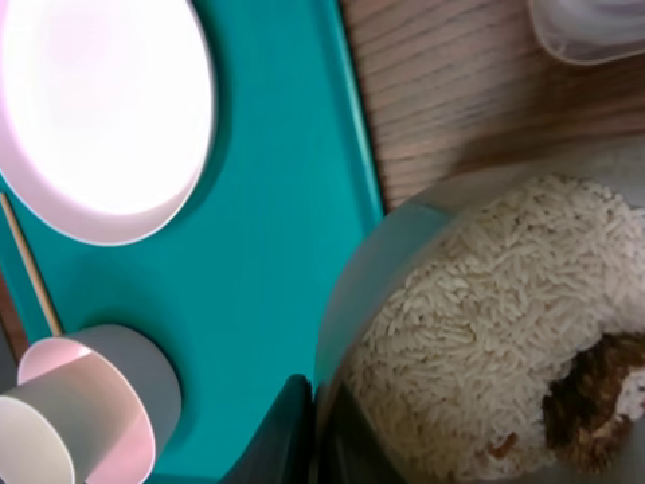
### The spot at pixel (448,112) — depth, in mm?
215 mm

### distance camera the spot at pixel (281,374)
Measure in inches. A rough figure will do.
11 in

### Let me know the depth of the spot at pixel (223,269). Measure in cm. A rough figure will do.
28 cm

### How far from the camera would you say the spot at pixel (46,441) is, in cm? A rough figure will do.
24 cm

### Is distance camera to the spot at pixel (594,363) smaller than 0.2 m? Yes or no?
yes

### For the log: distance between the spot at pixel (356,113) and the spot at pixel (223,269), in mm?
132 mm

